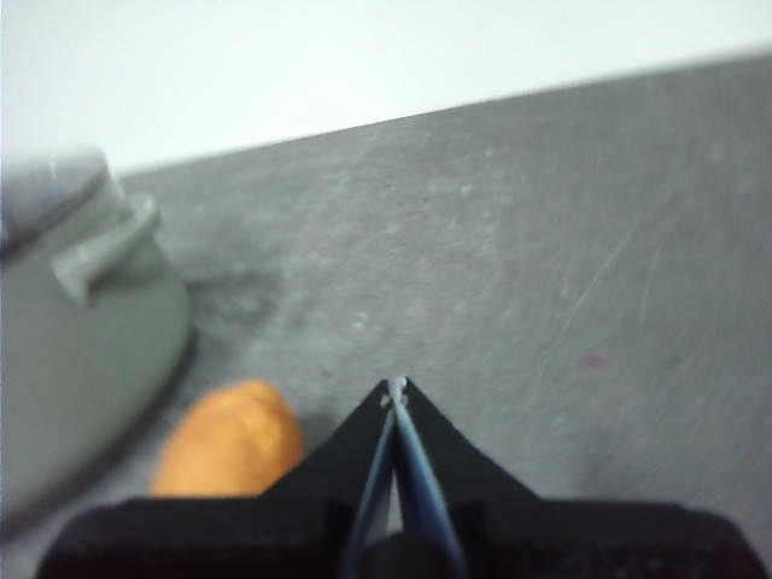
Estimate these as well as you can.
[request] When the gripper slides sideways to push the potato seen at (230, 443), which side of the gripper trails, right or left, from the camera's view?
[reply] right
[request] Suppose a robot drags the pot seen at (72, 350) a little to the left. Relative to the image, is that away from the centre or toward the centre?
[reply] away from the centre
